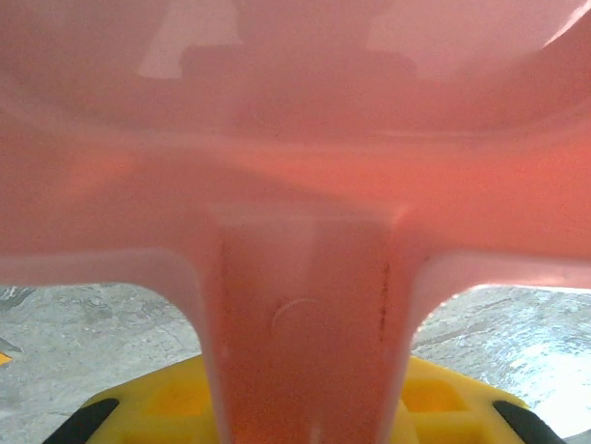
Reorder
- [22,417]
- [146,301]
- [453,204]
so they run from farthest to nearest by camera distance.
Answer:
[22,417] → [146,301] → [453,204]

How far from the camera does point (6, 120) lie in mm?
67

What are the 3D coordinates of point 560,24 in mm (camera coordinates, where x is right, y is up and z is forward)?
(46, 34, 64)

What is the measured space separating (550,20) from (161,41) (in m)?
0.068

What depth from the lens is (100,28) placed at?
6.5cm

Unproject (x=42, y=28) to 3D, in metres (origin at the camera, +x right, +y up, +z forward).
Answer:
(-0.044, 0.034, 0.065)

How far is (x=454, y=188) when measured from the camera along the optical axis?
0.056m

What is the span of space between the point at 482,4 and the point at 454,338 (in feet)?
0.358

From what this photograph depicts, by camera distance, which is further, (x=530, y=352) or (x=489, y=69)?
(x=530, y=352)

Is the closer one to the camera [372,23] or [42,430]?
[372,23]

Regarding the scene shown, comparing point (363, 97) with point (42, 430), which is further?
point (42, 430)

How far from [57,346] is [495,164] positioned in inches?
5.99

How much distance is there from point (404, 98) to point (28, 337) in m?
0.147

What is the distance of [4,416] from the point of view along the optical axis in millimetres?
178

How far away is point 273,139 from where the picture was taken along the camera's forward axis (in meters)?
0.069

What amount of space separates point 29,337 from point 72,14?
11.8 cm

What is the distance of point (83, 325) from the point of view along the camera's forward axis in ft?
0.425

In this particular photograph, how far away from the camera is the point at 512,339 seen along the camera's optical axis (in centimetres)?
13.5

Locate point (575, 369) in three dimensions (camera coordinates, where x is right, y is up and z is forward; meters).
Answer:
(0.112, -0.059, 0.149)

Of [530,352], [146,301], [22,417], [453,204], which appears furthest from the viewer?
[22,417]

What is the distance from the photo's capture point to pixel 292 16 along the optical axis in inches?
2.51

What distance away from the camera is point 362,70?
0.067 meters
